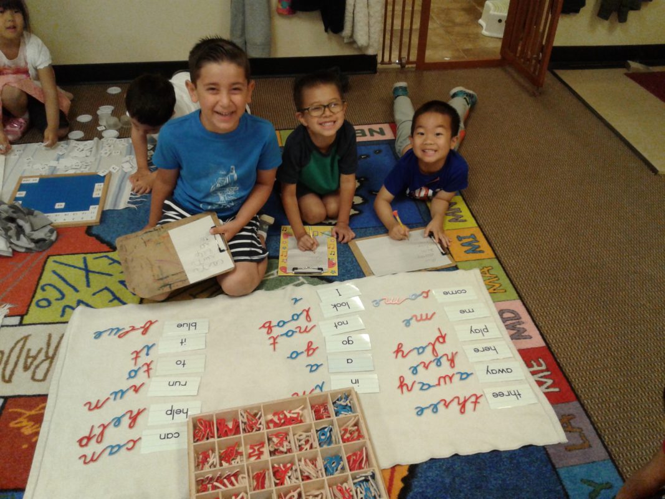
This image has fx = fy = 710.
- Depth reading at point (366, 320) (m)?
- 1.8 m
- i need the depth for the white paper at (402, 253)
Use m.
- 2.1 m
- What is the depth value of point (530, 313) (m)?
- 1.9 m
- How much more distant than the clipboard at (166, 261) is the boy in navy blue shirt at (427, 171) (m)?
- 0.4 m
- Let me know the depth of the boy in blue t-shirt at (219, 159). Use m.
- 1.8 m
